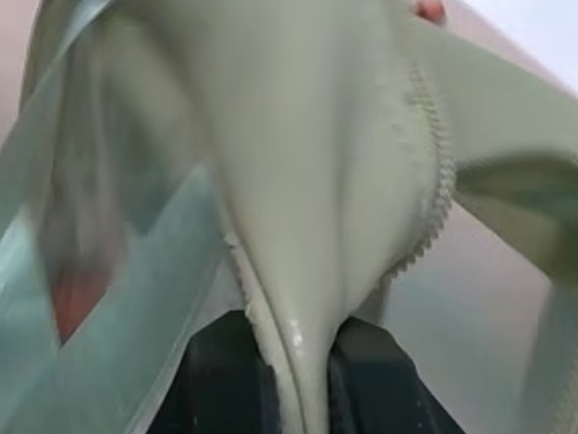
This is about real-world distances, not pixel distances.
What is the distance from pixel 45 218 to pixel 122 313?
0.085 m

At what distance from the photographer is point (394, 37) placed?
0.366ft

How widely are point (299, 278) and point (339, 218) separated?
1.1 cm

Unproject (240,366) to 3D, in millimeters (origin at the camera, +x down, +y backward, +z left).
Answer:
(14, -75, 5)

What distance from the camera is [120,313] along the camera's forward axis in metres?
0.119

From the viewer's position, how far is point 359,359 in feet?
0.255

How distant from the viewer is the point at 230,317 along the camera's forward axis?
8.5 centimetres

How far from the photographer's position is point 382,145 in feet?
0.323

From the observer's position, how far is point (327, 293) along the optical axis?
0.082 meters

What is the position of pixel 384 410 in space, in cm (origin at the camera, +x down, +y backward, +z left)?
(1.7, -7.2, -0.8)

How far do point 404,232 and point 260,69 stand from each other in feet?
0.092

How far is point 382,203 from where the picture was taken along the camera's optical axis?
0.309 feet

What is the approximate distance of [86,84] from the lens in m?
0.172

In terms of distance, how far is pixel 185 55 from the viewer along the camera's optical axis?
0.370 ft

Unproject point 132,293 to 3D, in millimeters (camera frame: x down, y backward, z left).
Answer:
(11, -114, 23)
